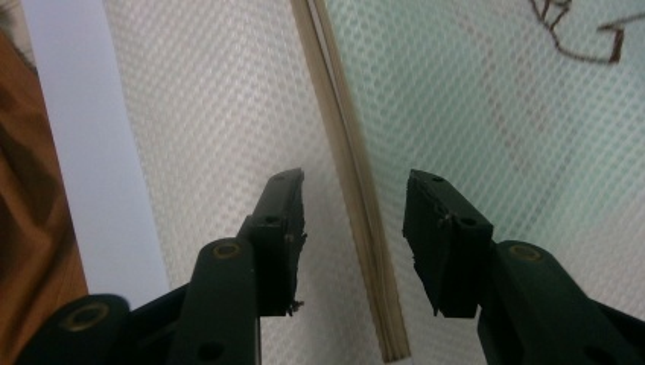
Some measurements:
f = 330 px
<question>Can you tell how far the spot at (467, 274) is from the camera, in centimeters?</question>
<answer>7.2cm</answer>
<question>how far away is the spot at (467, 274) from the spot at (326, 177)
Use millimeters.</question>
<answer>77mm</answer>
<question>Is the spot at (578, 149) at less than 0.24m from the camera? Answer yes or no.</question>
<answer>Yes</answer>
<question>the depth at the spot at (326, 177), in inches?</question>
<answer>5.5in</answer>
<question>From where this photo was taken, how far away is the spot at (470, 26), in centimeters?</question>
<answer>14.1cm</answer>
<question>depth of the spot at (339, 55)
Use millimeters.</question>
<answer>139mm</answer>
